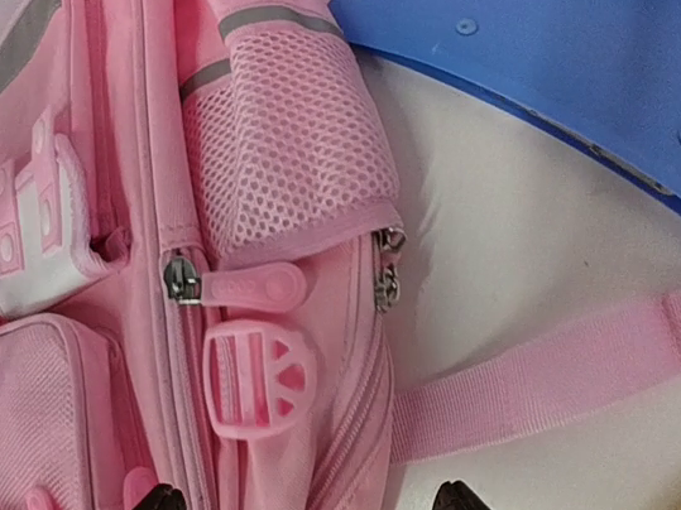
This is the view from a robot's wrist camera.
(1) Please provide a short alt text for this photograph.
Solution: A pink backpack with a mesh side pocket lies on a white surface beside a blue object.
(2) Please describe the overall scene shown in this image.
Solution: A pink bag with zippers, a mesh pocket and grey trim lies on a white surface, with a pink strap extending to the right. A smooth blue object occupies the upper right corner. Dark tips, apparently belonging to the gripper, are visible along the bottom edge.
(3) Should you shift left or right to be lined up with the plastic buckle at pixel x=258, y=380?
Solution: Left
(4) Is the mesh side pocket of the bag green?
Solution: No, it is pink.
